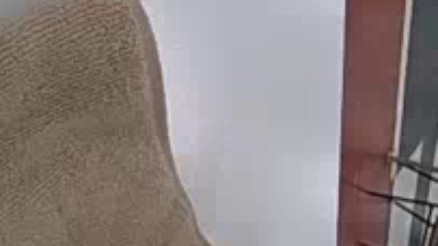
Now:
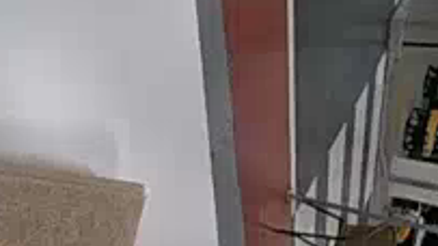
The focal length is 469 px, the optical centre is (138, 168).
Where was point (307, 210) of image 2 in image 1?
[408, 174]
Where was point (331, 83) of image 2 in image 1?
out of view
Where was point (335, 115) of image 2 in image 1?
out of view
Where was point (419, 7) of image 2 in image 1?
out of view
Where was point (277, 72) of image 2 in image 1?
[391, 19]
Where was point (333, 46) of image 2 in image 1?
out of view
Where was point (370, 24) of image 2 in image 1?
out of view
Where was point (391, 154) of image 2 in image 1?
out of view
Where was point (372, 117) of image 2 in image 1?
out of view
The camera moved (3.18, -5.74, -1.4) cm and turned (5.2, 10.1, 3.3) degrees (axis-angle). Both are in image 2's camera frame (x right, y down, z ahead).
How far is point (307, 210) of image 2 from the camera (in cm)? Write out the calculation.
Same point in image 1: (408, 174)
Lens distortion: small
Corrected for the turn = (408, 174) rotated by (-5.2, -10.1, -3.3) degrees = (309, 202)
Shift in y = 202 - 210 = -8 px, too small to triangulate
Estimated depth ≈ 406.5 cm
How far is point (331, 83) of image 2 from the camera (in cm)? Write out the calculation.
Same point in image 1: out of view, so can't triangulate
Estimated depth ≈ 402.0 cm
